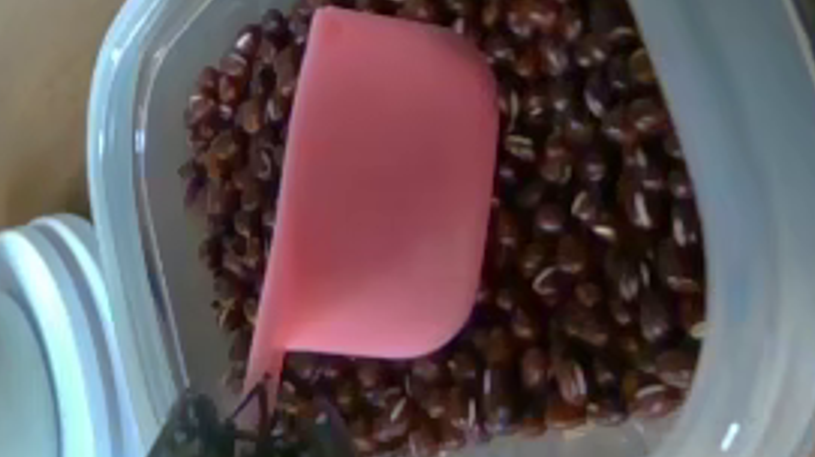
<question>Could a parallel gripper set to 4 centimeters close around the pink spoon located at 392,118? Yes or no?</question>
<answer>Yes.</answer>
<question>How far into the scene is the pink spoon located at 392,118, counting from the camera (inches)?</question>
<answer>4.5 inches.</answer>
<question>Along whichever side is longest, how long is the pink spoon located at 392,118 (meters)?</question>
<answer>0.039 meters.</answer>
